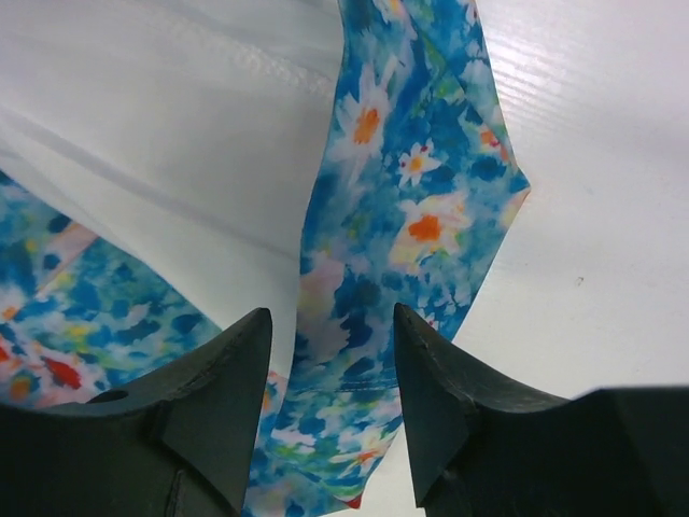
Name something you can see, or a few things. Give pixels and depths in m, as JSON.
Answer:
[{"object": "flowered edge strip", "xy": [377, 269], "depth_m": 0.151}]

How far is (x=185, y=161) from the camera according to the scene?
0.14 m

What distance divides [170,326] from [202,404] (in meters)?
0.13

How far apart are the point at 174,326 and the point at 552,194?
0.18m

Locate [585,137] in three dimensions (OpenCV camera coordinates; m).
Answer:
(0.102, -0.053, 0.179)

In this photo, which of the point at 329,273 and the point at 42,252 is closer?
the point at 329,273

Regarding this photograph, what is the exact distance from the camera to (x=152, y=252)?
5.69 inches

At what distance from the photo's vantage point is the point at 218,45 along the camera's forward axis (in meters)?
0.13

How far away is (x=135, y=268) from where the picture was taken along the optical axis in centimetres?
18.2

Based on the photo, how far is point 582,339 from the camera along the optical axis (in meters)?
0.22

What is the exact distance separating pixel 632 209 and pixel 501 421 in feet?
0.62

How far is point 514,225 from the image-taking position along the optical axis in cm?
19.7

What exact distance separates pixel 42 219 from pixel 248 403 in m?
0.13

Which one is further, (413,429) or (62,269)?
(62,269)

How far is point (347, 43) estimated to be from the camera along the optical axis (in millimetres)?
103

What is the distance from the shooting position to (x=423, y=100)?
0.15m

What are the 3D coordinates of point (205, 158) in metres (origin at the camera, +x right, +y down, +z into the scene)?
(-0.046, -0.033, 0.138)

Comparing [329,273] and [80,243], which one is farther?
[80,243]
